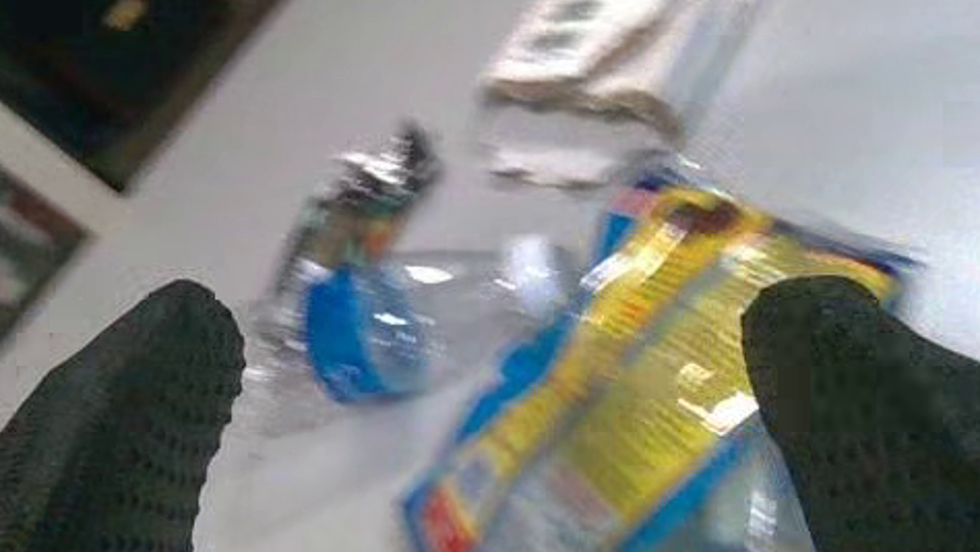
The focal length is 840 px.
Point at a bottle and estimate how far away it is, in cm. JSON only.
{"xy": [393, 327], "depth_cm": 29.7}
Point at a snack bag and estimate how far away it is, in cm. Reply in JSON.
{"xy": [600, 464], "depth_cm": 20.3}
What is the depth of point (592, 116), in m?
0.337
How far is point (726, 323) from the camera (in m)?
0.209
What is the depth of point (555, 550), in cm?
20.3
